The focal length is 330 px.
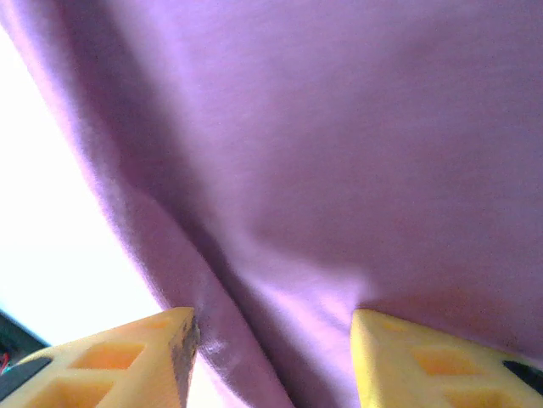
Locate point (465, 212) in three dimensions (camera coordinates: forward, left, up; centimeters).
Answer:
(6.9, -4.1, -0.2)

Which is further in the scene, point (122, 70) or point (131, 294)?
point (131, 294)

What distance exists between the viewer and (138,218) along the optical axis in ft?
0.303

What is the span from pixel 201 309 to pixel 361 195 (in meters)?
0.057

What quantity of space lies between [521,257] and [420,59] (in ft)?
0.147

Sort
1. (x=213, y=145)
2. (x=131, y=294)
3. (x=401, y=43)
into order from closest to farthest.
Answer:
(x=401, y=43) → (x=213, y=145) → (x=131, y=294)

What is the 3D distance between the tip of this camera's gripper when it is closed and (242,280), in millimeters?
15

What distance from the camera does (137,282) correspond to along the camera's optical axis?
0.151 metres

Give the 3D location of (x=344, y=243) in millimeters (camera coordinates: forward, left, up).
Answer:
(79, -18, -9)

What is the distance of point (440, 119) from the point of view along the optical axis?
0.064m

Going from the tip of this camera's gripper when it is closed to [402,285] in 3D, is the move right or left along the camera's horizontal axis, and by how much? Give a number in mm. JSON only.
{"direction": "right", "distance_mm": 30}

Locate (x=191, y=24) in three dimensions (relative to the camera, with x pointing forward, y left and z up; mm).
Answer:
(69, 16, 37)

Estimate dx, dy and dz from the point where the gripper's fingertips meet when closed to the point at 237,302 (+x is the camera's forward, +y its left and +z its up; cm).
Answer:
(0.7, 1.1, 0.4)

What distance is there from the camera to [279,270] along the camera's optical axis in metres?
0.090

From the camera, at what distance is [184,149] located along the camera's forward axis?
83mm

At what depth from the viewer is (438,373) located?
2.74 inches

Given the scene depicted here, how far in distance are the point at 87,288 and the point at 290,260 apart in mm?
144

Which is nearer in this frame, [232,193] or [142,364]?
[142,364]

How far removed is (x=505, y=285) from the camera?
2.78 inches

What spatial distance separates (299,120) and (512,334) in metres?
0.067

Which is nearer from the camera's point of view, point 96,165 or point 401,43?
point 401,43

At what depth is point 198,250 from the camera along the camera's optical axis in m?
0.097

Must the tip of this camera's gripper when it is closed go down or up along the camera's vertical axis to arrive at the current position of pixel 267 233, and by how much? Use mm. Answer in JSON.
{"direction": "up", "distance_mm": 26}

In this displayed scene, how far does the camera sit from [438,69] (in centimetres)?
6.1

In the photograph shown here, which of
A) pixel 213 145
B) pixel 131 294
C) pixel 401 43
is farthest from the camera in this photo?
pixel 131 294

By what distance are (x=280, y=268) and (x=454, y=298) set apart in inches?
1.66
